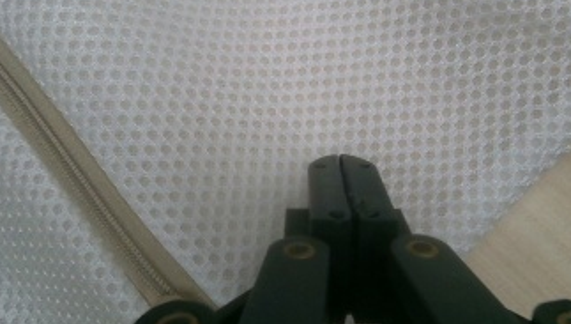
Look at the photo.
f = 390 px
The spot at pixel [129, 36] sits 14.3 centimeters from the camera.
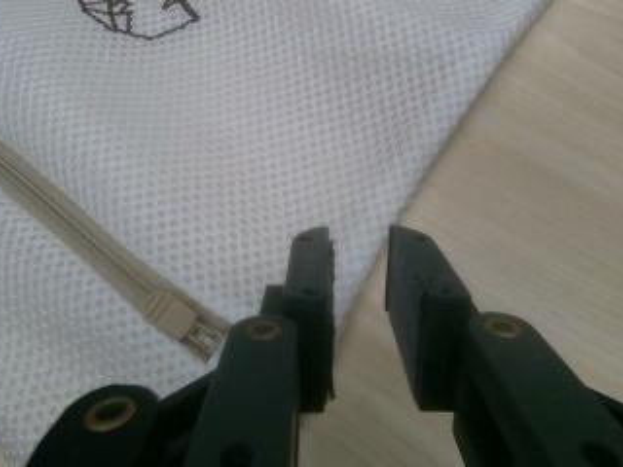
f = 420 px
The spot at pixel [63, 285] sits 13.3 centimeters from the camera.
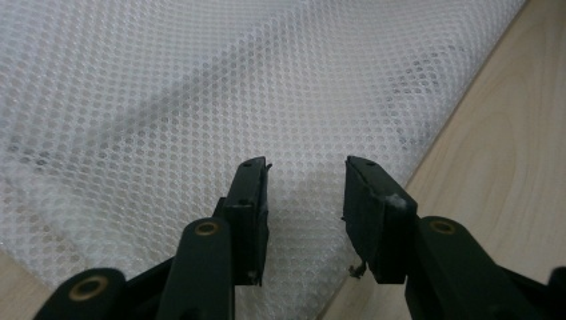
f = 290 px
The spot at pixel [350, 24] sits 16.7 centimeters from the camera.
